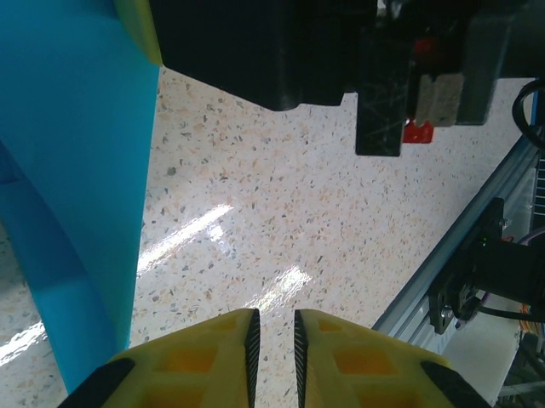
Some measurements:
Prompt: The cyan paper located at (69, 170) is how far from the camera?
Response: 10.5 cm

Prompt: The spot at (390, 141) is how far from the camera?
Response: 6.2 cm

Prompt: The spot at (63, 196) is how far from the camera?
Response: 10.5 cm

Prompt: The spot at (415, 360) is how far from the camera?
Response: 6.3 cm

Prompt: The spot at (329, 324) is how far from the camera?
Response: 7.8 cm

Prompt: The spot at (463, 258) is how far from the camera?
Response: 36.3 cm

